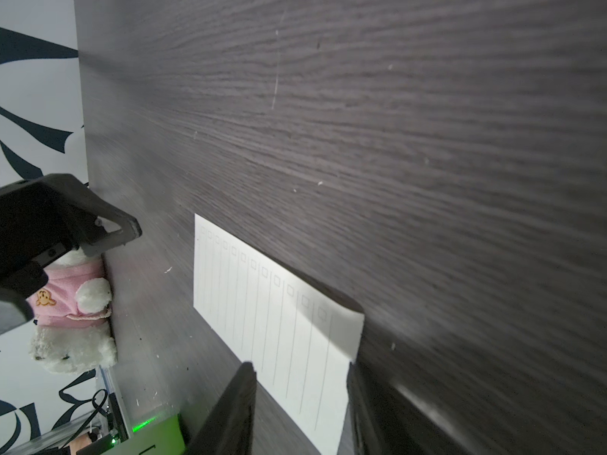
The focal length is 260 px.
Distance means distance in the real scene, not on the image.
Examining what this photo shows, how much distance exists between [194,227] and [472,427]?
180mm

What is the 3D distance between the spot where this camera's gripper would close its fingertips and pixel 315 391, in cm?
2.5

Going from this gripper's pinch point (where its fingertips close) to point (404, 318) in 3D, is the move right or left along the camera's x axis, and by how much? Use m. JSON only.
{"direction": "right", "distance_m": 0.030}

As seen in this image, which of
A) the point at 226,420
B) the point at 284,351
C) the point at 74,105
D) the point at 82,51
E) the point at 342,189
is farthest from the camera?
the point at 74,105

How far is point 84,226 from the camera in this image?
213 mm

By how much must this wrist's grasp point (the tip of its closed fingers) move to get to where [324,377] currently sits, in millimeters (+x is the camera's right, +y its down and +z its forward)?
(6, 9, 13)

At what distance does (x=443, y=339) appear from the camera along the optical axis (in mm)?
73

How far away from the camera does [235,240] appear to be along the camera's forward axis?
0.486ft

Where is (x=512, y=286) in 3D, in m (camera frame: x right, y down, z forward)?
(0.051, 0.013, 0.061)

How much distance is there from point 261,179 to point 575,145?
0.106m

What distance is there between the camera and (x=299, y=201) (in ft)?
0.357

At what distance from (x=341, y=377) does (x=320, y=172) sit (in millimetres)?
76

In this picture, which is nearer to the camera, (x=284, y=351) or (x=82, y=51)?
(x=284, y=351)

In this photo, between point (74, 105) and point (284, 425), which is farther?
point (74, 105)

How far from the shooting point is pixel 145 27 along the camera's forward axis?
0.218m

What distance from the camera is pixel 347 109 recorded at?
8.8 centimetres

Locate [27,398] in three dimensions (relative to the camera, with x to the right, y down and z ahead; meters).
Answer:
(-0.673, 0.391, 0.633)

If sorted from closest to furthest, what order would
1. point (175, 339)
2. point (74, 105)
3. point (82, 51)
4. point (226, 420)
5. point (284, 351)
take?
1. point (226, 420)
2. point (284, 351)
3. point (175, 339)
4. point (82, 51)
5. point (74, 105)

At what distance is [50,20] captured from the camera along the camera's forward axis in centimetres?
46.7

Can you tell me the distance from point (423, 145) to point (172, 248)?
214mm

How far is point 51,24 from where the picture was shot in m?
0.469

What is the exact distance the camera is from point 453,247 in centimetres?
6.9

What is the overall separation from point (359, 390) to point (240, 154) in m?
0.113

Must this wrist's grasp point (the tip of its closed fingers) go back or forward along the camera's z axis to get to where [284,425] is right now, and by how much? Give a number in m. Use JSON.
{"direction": "forward", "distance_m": 0.036}

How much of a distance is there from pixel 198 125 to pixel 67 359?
52.2cm

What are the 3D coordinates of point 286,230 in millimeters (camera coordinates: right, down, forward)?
(-8, 1, 116)

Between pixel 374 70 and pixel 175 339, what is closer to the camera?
pixel 374 70
